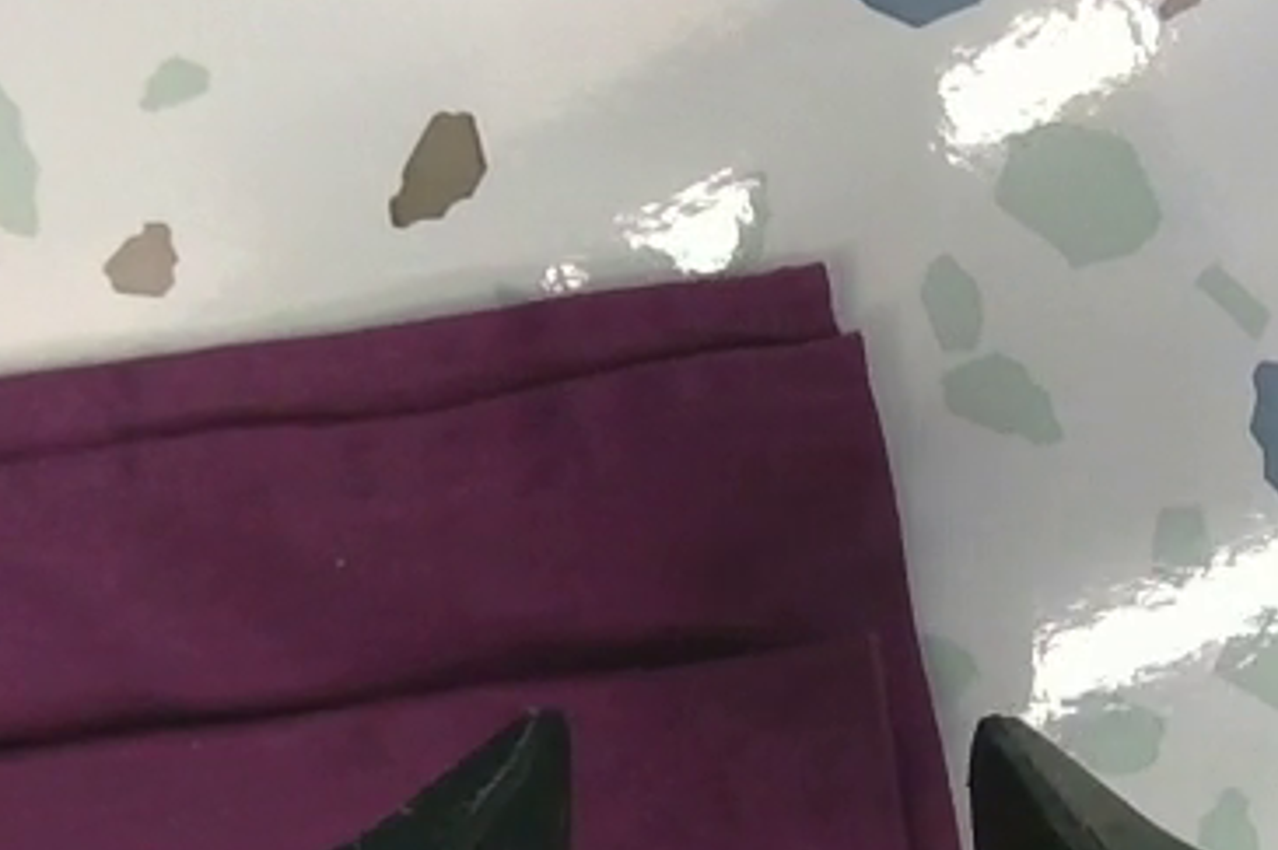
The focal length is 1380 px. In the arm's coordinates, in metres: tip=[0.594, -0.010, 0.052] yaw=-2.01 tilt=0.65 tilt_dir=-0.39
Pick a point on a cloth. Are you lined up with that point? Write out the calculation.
Cloth: at (26, 666)
Where the gripper would land if lowered straight down: (778, 672)
Gap right in the picture ≈ -0.098 m
Gap up in the picture ≈ 0.001 m
Picture right, in the arm's axes = (cos(yaw), sin(yaw)) = (cos(-2.01), sin(-2.01)) = (-0.425, -0.905)
Picture up, in the arm's axes = (-sin(yaw), cos(yaw)) = (0.905, -0.425)
Move = gap right * picture right + gap up * picture up = -0.098 * (-0.425, -0.905) + 0.001 * (0.905, -0.425) = (0.043, 0.088) m
Target = tip + move = (0.594, -0.010) + (0.043, 0.088) = (0.637, 0.078) m
Distance to move = sqrt(0.043^2 + 0.088^2) = 0.098 m
Lined up (within 0.02 m)? 0.098 >= 0.02, so no
